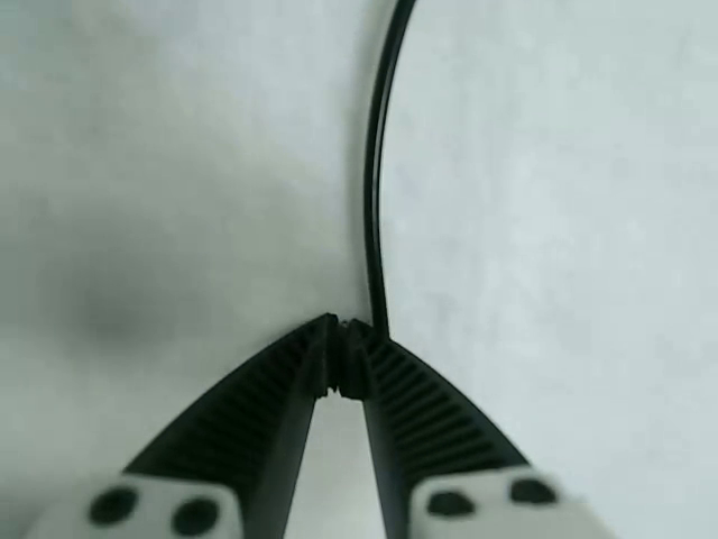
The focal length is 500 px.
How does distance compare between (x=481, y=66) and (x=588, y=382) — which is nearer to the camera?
(x=481, y=66)

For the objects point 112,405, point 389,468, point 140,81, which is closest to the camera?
point 389,468

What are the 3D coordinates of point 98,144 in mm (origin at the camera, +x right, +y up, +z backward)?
(-60, 28, -112)

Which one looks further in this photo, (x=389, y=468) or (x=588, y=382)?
(x=588, y=382)

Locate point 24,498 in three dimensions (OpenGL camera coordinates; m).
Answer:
(-0.103, -0.068, -0.151)

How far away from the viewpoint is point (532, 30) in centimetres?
10.8

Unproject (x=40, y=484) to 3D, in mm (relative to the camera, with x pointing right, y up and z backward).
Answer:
(-96, -63, -148)

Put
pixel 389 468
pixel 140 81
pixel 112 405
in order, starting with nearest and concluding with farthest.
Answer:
1. pixel 389 468
2. pixel 140 81
3. pixel 112 405

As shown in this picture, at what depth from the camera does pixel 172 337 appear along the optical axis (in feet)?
0.426

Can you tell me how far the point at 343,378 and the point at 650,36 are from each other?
104 mm

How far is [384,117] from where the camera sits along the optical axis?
0.112m

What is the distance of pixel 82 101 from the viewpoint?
109 mm

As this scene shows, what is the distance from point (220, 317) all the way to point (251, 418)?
42mm

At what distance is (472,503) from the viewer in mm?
75

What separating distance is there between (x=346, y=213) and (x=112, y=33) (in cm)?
6.1

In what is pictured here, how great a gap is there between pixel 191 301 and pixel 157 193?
28mm

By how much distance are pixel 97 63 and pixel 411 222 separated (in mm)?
77

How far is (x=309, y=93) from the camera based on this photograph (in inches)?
4.33

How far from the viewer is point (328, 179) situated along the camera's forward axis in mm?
116

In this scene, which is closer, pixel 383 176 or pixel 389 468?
pixel 389 468

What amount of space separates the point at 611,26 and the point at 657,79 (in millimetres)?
17

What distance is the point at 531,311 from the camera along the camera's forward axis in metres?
0.136

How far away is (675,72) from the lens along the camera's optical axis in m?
0.113
